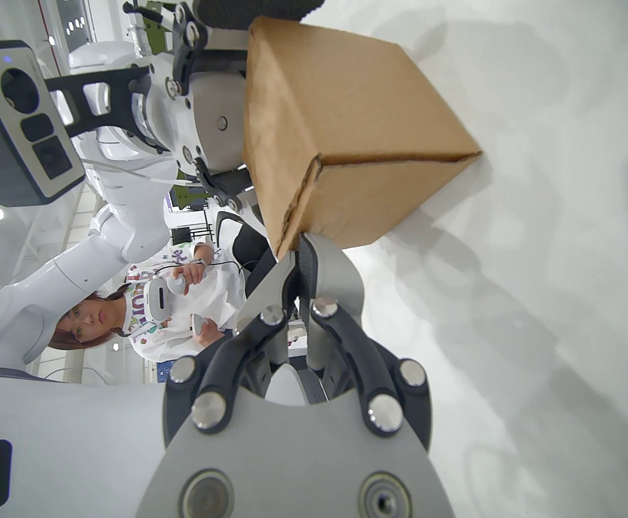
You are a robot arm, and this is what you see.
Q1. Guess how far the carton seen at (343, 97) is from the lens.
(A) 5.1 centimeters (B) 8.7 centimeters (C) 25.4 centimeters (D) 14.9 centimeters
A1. B

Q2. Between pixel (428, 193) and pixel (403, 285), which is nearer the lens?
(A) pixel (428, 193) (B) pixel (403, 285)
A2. A

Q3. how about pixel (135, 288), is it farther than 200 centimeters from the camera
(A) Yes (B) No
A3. B

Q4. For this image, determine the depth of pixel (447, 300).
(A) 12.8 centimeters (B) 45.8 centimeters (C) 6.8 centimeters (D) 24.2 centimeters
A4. A

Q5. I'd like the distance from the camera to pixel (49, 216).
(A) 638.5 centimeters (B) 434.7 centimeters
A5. B

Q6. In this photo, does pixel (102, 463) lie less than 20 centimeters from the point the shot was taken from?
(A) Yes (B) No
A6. B

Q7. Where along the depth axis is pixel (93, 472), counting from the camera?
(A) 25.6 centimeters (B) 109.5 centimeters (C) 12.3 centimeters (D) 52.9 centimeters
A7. A

